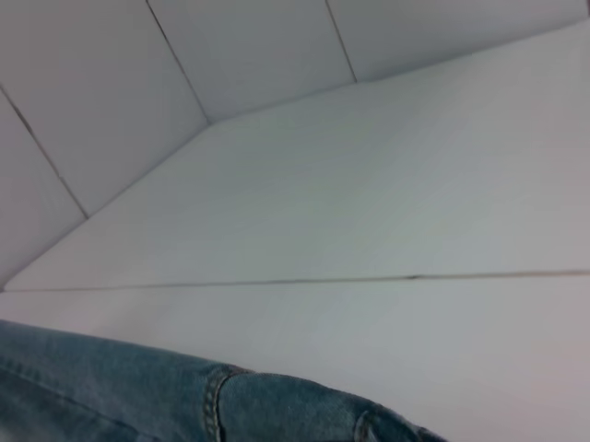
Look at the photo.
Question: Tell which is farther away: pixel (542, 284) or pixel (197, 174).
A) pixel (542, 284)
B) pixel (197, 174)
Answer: B

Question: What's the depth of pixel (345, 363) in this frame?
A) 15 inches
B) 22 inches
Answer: A

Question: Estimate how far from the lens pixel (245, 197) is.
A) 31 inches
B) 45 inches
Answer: A

